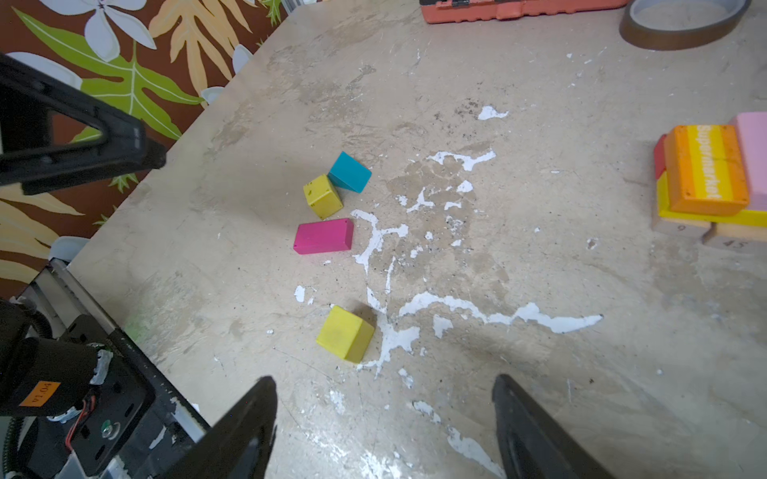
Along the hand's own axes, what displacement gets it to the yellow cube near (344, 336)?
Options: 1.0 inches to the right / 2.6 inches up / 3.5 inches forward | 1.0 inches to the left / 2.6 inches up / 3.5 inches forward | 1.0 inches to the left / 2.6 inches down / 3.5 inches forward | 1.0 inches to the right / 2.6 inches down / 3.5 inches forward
1.0 inches to the left / 2.6 inches down / 3.5 inches forward
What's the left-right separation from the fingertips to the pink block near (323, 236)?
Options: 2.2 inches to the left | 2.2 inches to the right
2.2 inches to the left
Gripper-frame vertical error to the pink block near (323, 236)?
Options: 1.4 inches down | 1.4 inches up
1.4 inches down
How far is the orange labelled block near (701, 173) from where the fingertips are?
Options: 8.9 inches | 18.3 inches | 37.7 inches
8.9 inches
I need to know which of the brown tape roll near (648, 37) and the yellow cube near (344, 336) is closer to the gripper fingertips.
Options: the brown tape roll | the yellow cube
the yellow cube
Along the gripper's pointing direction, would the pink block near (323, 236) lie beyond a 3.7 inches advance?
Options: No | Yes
Yes
